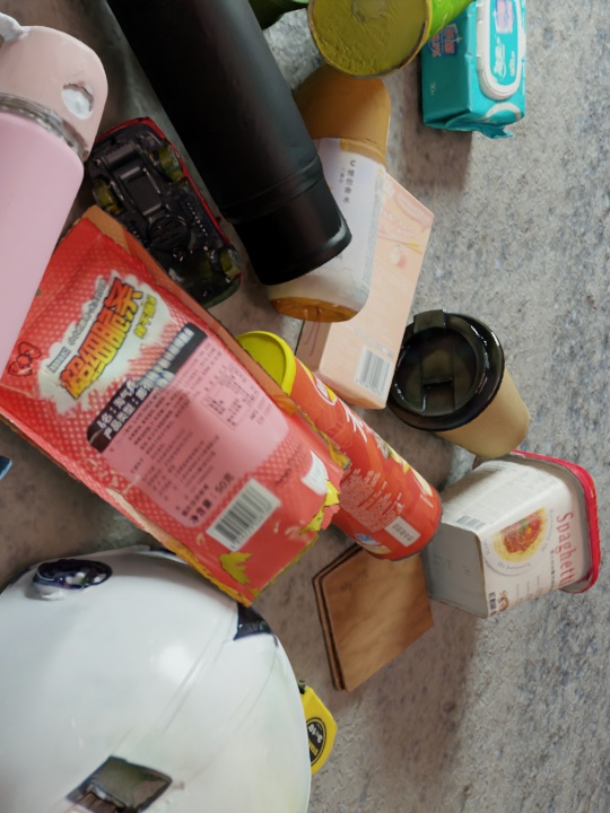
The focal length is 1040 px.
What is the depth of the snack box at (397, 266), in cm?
74.7
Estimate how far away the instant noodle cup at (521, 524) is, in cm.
83.9
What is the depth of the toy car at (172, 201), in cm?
58.7
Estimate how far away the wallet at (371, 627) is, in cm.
79.6
